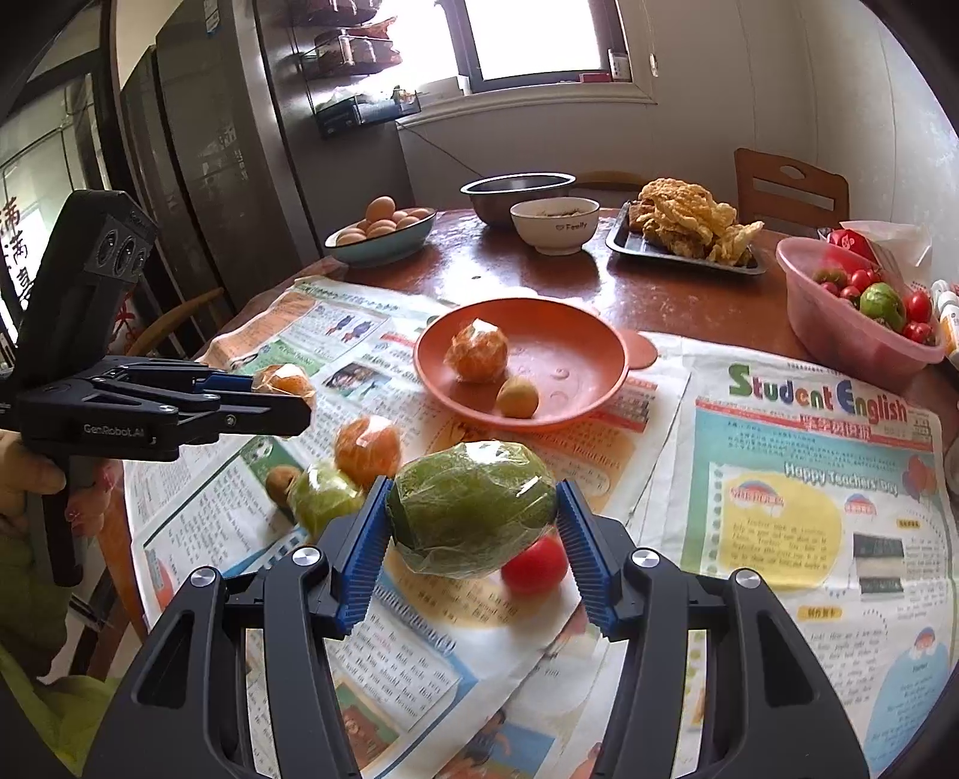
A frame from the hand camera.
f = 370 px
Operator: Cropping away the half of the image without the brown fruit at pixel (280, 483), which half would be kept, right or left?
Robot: left
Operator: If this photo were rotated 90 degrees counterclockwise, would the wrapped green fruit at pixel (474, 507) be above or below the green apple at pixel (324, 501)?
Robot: above
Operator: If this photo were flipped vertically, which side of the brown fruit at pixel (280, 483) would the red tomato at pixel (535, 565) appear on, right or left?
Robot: right
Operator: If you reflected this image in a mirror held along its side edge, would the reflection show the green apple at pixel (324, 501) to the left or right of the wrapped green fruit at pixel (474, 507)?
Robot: right
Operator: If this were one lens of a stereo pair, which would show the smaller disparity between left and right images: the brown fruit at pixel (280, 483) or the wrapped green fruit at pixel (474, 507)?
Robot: the brown fruit
